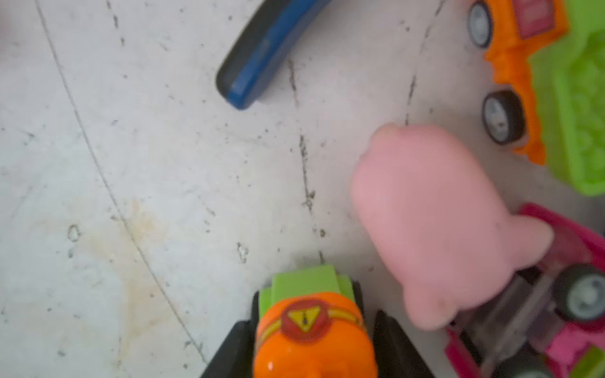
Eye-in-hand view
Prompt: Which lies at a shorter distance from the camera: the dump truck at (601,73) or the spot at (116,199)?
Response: dump truck at (601,73)

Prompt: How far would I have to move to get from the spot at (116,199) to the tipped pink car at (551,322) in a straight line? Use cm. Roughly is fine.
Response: 12

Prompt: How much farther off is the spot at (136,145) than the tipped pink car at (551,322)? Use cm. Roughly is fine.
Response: 2

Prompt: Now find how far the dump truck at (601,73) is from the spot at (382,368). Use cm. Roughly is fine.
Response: 8

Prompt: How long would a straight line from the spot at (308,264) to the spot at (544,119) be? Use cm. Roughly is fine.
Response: 7

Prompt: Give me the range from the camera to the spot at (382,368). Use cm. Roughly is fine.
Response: 9

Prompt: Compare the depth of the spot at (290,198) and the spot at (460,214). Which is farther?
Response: spot at (290,198)

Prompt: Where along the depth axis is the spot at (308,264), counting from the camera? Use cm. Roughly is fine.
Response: 10

